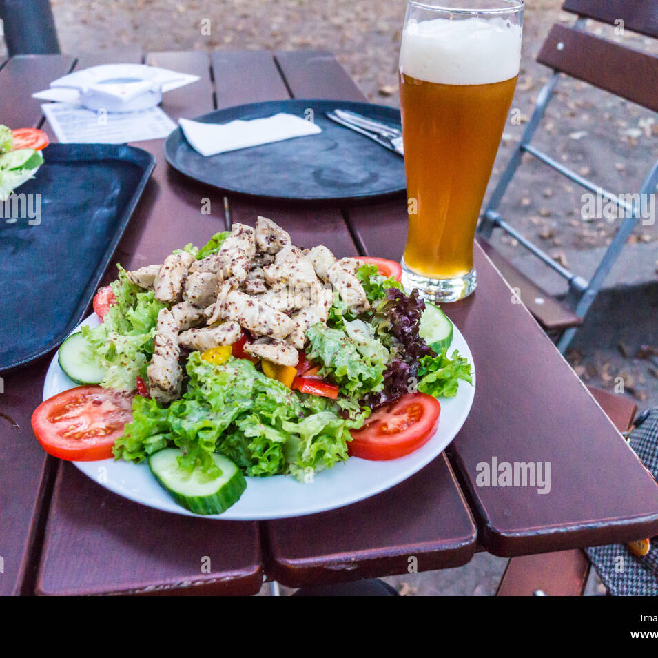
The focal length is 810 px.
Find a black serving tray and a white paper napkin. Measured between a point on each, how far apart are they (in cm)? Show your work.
Black serving tray: pixel (297, 156), depth ≈ 91.6 cm
White paper napkin: pixel (246, 132), depth ≈ 96.1 cm
Offset in the image plane ≈ 7.3 cm
Depth offset = 96.1 - 91.6 = 4.5 cm
Total distance = √(offset in the image plane² + depth offset²) = √(7.3² + 4.5²) = 8.6 cm
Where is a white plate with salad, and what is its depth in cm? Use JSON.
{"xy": [257, 382], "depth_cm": 48.8}
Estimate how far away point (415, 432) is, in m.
0.468
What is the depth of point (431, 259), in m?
0.684
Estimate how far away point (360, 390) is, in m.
0.501
